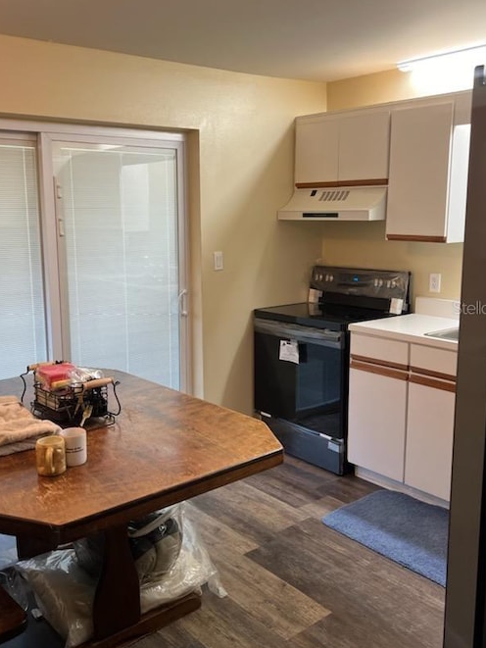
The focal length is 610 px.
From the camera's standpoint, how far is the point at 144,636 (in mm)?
2267

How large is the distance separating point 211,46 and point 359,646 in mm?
2728

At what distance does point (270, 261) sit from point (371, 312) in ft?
2.42

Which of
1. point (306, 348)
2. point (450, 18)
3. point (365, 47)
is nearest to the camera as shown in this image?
point (450, 18)

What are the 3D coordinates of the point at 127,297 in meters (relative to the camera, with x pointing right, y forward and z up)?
(-0.68, 3.56, 0.16)

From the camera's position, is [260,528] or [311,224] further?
[311,224]

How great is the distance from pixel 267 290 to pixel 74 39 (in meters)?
1.93

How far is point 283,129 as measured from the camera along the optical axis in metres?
3.98

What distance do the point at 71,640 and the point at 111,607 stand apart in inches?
6.6

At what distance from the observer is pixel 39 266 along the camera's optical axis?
3.19m

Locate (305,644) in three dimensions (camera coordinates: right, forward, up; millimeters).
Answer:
(222, 2239, -1149)

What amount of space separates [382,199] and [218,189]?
0.97m

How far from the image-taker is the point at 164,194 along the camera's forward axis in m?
3.64

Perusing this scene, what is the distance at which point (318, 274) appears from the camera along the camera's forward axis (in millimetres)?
4296

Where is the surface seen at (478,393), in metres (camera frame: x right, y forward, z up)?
(0.34, 0.91, -0.10)

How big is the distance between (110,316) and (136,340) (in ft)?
0.80

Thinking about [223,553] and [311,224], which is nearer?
[223,553]

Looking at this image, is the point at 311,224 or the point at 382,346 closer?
the point at 382,346

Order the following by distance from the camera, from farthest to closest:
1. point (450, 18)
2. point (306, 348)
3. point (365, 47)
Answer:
point (306, 348) > point (365, 47) > point (450, 18)

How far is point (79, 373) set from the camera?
7.30 ft

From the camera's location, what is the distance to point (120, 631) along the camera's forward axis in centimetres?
219

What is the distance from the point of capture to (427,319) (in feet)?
12.0

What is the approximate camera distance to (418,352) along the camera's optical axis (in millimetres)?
3127
